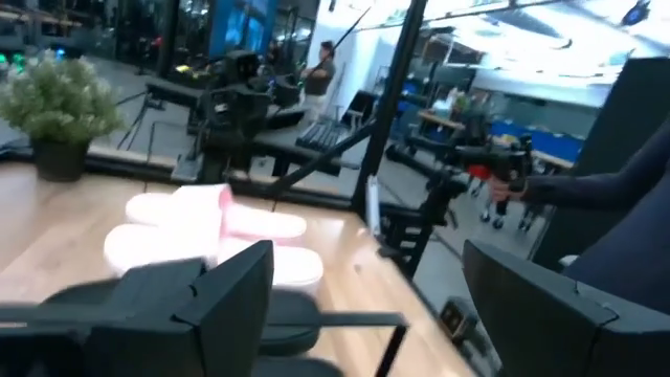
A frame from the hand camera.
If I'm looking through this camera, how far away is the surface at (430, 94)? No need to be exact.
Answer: Depth: 4642 millimeters.
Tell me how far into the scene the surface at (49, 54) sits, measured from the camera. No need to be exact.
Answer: That's 554 millimeters.
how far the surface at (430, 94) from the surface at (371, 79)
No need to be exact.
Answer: I'd say 957 millimeters.
